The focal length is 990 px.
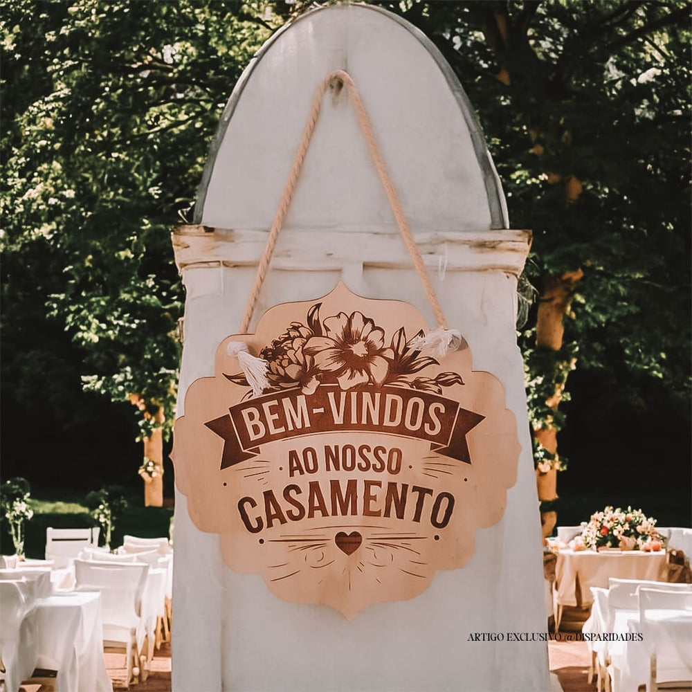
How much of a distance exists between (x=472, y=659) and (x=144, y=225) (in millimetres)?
9979

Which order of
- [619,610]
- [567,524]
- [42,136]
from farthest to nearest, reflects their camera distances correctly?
[567,524] → [42,136] → [619,610]

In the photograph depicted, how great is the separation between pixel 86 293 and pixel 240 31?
3989 millimetres

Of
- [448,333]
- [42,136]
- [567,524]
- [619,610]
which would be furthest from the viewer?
[567,524]

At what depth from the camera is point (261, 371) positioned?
271 centimetres

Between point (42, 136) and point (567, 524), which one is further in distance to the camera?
point (567, 524)

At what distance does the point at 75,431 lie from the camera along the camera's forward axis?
2828 cm

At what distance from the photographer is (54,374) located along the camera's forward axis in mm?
25328

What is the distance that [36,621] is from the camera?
7.14m

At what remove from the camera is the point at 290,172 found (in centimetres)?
282

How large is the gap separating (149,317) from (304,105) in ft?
34.0

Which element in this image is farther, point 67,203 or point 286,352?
point 67,203

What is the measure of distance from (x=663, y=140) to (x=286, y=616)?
10.0 m

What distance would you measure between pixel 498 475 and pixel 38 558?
1959cm

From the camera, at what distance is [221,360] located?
2.74 metres

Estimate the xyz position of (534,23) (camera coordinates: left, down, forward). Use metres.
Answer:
(-2.57, -4.39, 13.49)

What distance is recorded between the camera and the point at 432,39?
38.4 ft

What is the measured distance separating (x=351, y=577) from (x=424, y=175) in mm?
1159

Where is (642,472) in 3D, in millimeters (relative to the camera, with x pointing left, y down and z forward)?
(-8082, 3442, 26953)

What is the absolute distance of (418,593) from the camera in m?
2.72

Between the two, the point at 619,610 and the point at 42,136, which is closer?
the point at 619,610

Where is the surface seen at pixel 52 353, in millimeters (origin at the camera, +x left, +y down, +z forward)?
(7677, 190, 25844)

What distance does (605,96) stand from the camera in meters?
11.8
